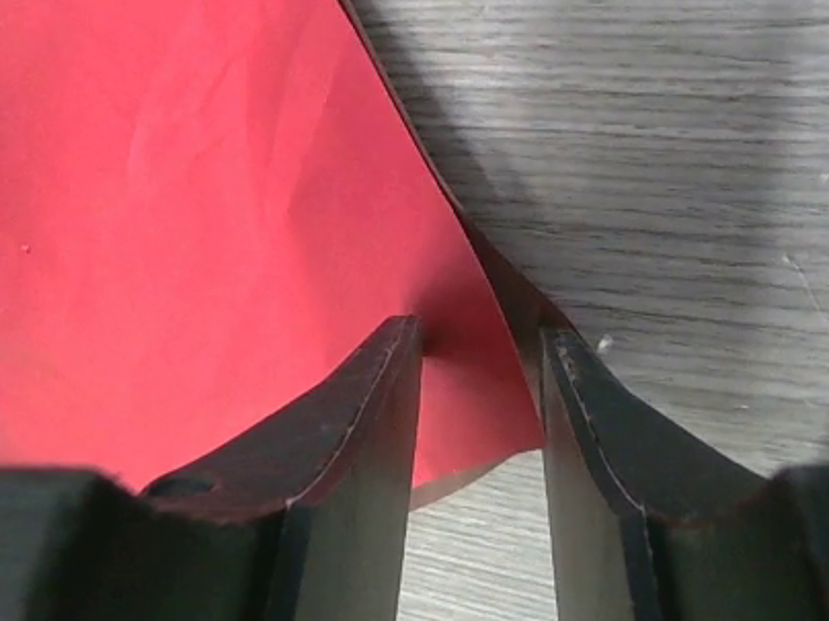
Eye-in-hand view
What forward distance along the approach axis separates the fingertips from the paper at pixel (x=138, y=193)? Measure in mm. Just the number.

41

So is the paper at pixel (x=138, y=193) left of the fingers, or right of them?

left

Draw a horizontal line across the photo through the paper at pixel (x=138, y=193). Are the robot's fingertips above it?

no

